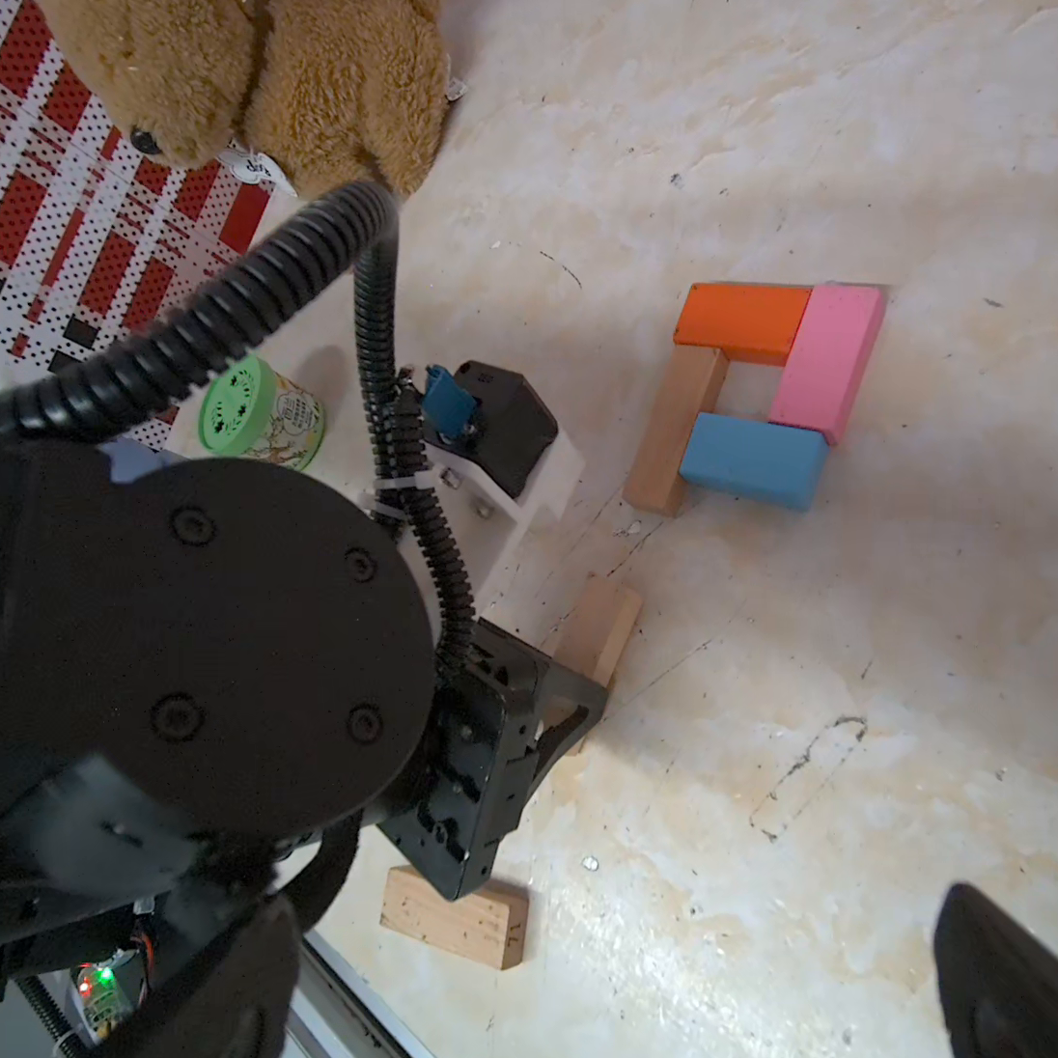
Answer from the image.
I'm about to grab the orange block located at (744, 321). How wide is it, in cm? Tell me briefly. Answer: The width of the orange block located at (744, 321) is 3.3 cm.
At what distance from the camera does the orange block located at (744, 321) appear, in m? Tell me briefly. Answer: The depth of the orange block located at (744, 321) is 0.295 m.
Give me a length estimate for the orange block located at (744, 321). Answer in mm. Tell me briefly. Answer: A ruler laid along the orange block located at (744, 321) would read about 58 mm.
